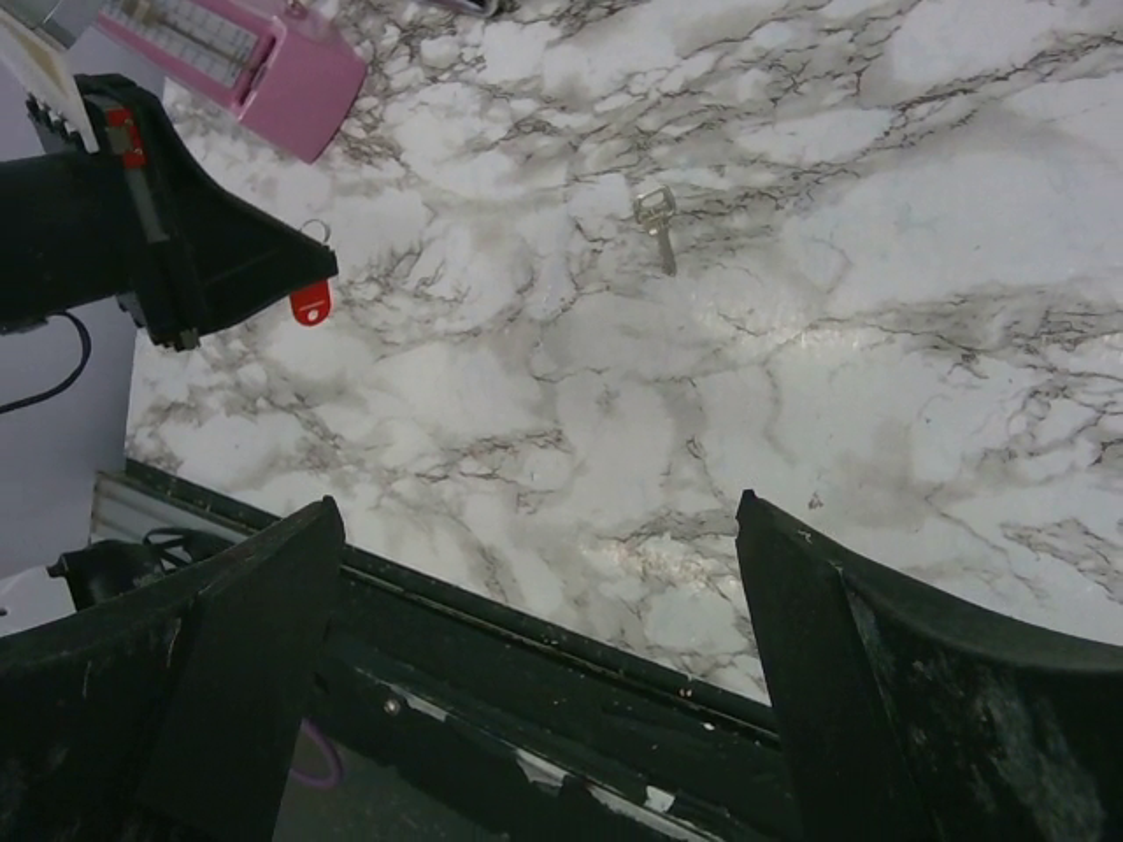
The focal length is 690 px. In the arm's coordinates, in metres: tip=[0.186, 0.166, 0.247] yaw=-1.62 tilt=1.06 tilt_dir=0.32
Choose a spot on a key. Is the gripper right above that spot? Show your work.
Key: at (657, 209)
Spot straight below the gripper: (809, 492)
Offset right in the picture ≈ -0.077 m
Offset up in the picture ≈ 0.161 m
Picture right, in the arm's axes = (cos(yaw), sin(yaw)) = (cos(-1.62), sin(-1.62)) = (-0.049, -0.999)
Picture up, in the arm's axes = (-sin(yaw), cos(yaw)) = (0.999, -0.049)
Move = offset right × picture right + offset up × picture up = -0.077 × (-0.049, -0.999) + 0.161 × (0.999, -0.049) = (0.165, 0.069) m
Target = tip + move = (0.186, 0.166) + (0.165, 0.069) = (0.351, 0.235) m
Length of the move = √(0.165² + 0.069²) = 0.179 m
Lined up (within 0.02 m)? 0.179 ≥ 0.02, so no
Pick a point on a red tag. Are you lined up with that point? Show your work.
Red tag: at (309, 302)
Spot straight below the gripper: (809, 492)
Offset right in the picture ≈ -0.226 m
Offset up in the picture ≈ 0.104 m
Picture right, in the arm's axes = (cos(yaw), sin(yaw)) = (cos(-1.62), sin(-1.62)) = (-0.049, -0.999)
Picture up, in the arm's axes = (-sin(yaw), cos(yaw)) = (0.999, -0.049)
Move = offset right × picture right + offset up × picture up = -0.226 × (-0.049, -0.999) + 0.104 × (0.999, -0.049) = (0.115, 0.221) m
Target = tip + move = (0.186, 0.166) + (0.115, 0.221) = (0.301, 0.387) m
Length of the move = √(0.115² + 0.221²) = 0.249 m
Lined up (within 0.02 m)? 0.249 ≥ 0.02, so no
